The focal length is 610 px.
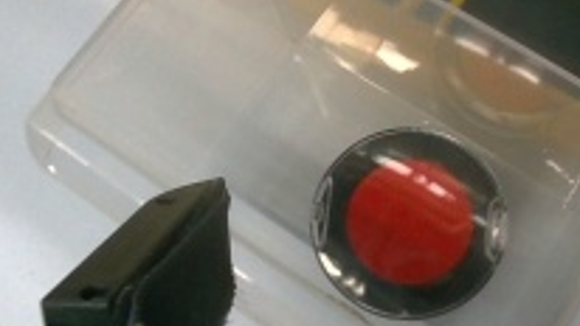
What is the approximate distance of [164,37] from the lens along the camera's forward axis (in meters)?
0.18

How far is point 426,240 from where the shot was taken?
0.18 meters

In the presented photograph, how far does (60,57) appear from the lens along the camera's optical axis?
0.27 metres

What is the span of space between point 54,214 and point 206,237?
0.17 meters

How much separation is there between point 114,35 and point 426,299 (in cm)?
11.2

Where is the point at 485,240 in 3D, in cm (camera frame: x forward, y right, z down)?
(18.2, 6.0, 2.4)

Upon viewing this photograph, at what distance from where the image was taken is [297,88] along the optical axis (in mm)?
247

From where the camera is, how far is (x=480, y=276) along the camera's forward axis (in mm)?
179

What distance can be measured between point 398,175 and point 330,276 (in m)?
0.04

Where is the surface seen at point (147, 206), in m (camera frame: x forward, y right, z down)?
(0.093, -0.020, 0.006)

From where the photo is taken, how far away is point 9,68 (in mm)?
273

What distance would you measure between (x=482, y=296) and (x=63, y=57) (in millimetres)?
193

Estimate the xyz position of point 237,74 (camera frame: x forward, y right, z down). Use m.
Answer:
(0.253, -0.020, -0.035)

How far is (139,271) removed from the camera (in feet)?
0.24

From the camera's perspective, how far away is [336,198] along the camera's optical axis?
0.642 ft

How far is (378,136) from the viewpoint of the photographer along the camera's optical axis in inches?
7.88

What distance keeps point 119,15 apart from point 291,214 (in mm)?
108
